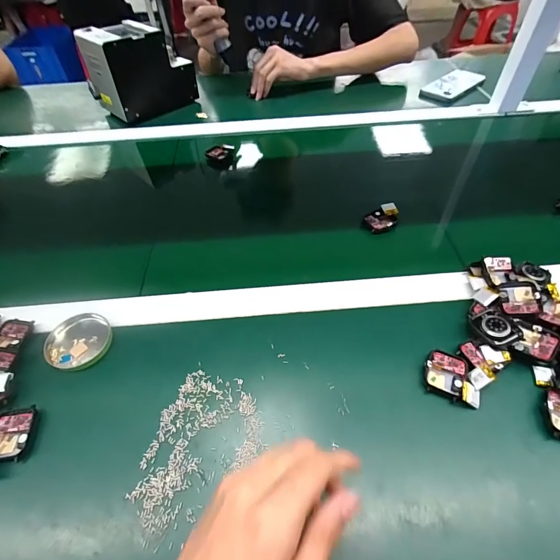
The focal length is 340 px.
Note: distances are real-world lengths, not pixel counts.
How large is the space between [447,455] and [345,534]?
0.357 ft

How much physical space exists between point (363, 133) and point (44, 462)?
1.127m

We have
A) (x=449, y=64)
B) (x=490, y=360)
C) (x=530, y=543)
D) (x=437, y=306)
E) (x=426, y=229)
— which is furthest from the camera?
(x=449, y=64)

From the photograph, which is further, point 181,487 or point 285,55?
point 285,55

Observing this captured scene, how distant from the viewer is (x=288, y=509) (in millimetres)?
175

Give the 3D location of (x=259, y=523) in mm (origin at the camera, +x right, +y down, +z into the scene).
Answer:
(-10, 120, 170)

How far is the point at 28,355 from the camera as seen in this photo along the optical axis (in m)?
0.356

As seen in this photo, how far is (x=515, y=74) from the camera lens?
63.7cm

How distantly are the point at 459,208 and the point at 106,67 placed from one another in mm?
820

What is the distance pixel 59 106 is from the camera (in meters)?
0.777

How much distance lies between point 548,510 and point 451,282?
0.226 metres

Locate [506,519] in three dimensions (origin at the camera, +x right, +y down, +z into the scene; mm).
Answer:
(175, 185, 266)

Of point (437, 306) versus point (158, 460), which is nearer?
point (158, 460)

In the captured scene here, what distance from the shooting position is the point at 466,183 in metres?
0.812

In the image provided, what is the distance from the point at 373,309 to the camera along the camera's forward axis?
39.7 cm

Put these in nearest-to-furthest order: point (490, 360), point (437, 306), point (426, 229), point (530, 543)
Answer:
point (530, 543)
point (490, 360)
point (437, 306)
point (426, 229)

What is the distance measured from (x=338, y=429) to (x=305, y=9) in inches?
36.12

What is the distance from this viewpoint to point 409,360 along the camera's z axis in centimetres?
35.1

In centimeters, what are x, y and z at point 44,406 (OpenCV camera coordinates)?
(-22.5, 12.1, 32.8)

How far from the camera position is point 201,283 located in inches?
17.74

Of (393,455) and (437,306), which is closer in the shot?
(393,455)

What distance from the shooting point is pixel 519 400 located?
322 mm

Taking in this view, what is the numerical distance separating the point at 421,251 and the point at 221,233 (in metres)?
0.673
